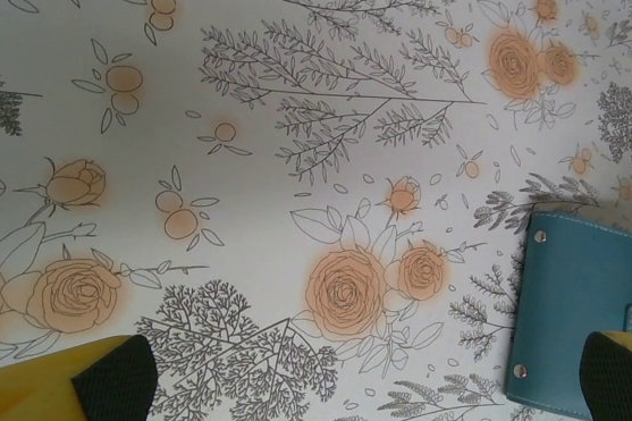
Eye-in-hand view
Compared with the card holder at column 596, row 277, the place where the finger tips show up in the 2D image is lower.
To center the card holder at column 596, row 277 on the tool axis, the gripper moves 126 millimetres to the right and 74 millimetres down.
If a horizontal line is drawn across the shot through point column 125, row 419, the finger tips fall above it.
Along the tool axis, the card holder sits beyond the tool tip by 125 millimetres.
